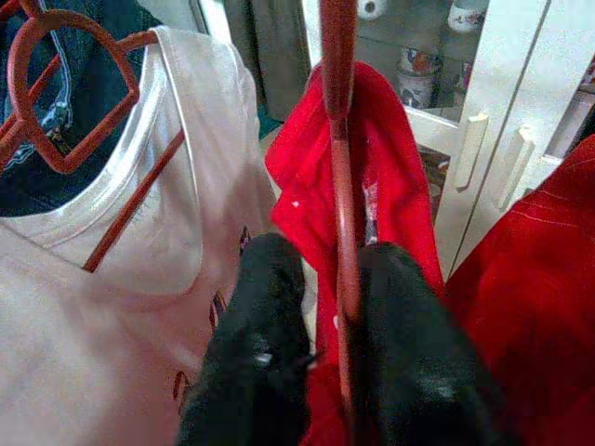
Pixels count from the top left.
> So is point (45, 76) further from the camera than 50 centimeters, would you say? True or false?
False
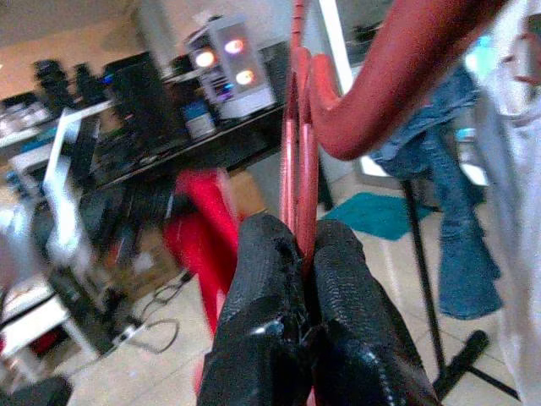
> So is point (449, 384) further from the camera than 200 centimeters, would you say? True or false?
False
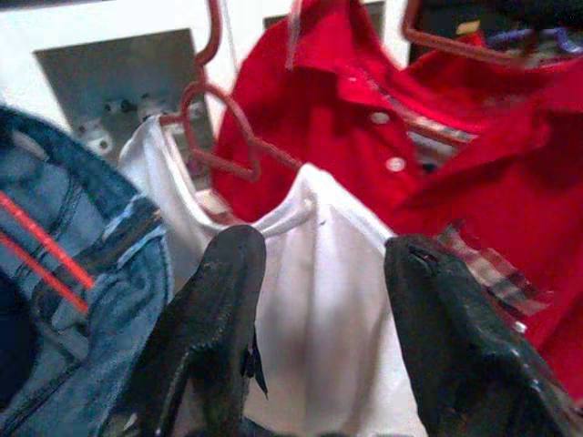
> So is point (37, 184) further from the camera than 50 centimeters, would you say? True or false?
False
